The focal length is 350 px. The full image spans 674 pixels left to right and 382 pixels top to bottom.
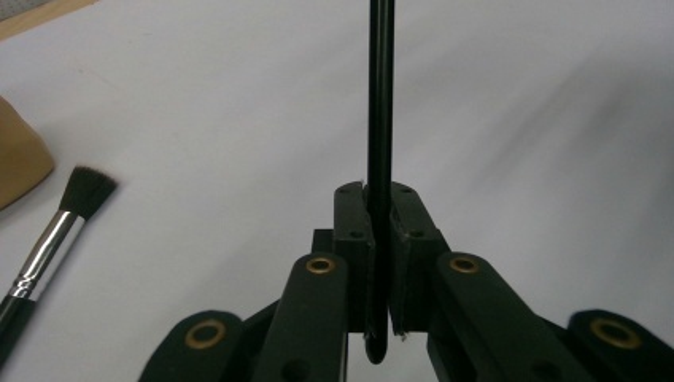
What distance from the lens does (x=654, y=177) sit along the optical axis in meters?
0.19

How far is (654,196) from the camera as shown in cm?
18.2

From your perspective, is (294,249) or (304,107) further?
(304,107)

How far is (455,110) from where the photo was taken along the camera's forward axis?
22.6 centimetres

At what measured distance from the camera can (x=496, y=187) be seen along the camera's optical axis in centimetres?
19.2

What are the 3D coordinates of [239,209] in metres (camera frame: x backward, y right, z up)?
(-0.194, -0.055, -0.010)

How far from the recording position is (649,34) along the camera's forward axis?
0.26 meters

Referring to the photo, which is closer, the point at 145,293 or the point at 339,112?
the point at 145,293

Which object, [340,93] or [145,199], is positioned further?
[340,93]

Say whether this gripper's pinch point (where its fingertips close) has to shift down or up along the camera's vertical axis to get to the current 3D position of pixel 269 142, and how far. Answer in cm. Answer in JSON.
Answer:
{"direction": "up", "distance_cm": 3.8}

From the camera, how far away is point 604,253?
0.548 ft

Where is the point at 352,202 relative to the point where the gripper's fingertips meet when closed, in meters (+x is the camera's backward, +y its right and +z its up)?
(0.023, -0.006, 0.004)

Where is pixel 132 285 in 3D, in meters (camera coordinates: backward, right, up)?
(-0.172, -0.103, -0.048)

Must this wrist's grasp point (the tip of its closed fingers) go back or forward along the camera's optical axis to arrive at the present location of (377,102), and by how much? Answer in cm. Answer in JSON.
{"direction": "back", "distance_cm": 3.1}

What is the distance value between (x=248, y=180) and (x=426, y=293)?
149 millimetres

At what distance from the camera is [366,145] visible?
21.7 centimetres

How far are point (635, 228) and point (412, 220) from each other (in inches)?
6.33

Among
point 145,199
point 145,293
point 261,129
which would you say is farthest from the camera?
point 261,129

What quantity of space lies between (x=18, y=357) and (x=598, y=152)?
317mm

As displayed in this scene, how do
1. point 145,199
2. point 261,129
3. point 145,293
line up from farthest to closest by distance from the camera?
point 261,129 → point 145,199 → point 145,293

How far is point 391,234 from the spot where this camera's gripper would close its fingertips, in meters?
0.03

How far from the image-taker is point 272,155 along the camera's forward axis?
214 millimetres

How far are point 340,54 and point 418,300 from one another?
0.23 meters

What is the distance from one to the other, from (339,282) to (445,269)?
0.85 inches

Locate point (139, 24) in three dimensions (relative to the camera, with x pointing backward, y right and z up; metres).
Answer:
(-0.310, -0.180, 0.150)

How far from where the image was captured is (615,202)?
0.18 m

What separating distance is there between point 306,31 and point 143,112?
0.14 m
